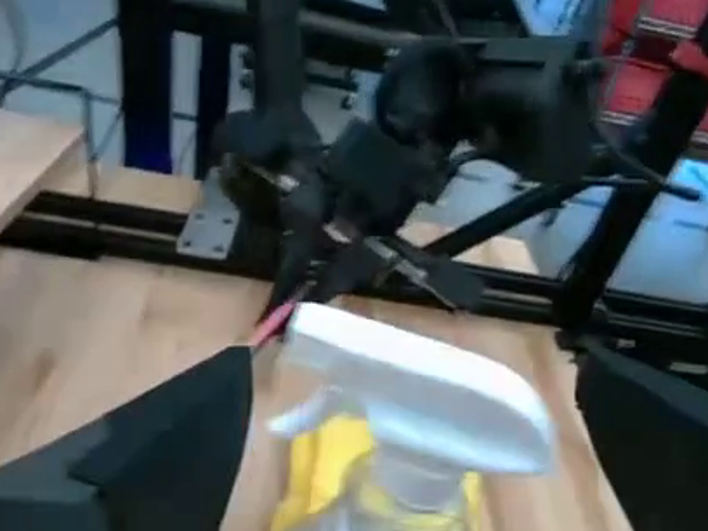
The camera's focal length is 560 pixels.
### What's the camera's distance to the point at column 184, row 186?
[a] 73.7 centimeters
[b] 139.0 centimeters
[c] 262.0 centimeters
a

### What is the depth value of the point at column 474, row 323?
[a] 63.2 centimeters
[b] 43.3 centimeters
a

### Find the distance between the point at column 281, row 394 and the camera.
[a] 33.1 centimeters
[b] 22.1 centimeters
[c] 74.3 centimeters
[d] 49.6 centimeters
d

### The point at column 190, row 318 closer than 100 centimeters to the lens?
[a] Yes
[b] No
a

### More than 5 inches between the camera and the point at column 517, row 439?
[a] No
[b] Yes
b

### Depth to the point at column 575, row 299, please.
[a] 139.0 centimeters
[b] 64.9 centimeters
b

